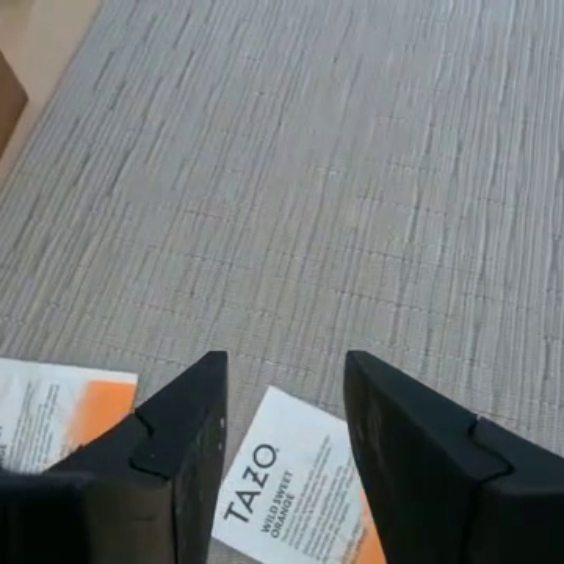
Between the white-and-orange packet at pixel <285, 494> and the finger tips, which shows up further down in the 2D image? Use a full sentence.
In the 2D image, the white-and-orange packet at pixel <285, 494> appears further down.
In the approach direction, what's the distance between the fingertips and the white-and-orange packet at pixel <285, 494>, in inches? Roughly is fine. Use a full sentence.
The fingertips would come level with the white-and-orange packet at pixel <285, 494> after a forward move of 3in.
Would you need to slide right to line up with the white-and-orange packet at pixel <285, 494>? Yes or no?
yes
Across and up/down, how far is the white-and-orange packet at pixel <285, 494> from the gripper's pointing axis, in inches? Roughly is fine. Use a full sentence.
To center the white-and-orange packet at pixel <285, 494> on the tool axis, the gripper moves 1in to the right and 4in down.
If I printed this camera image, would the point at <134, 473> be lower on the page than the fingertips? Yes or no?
Yes.
